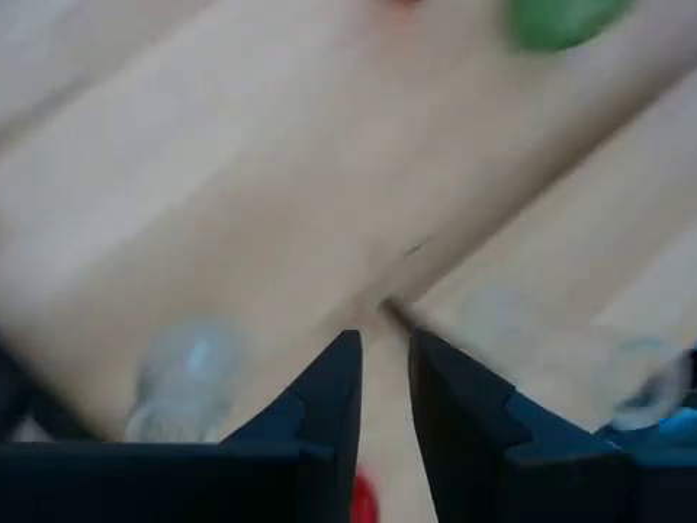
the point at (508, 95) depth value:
39.1 centimetres
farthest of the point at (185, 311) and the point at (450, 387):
The point at (185, 311)
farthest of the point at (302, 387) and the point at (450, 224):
The point at (450, 224)
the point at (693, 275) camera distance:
40.4 centimetres
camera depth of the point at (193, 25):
33.1 centimetres
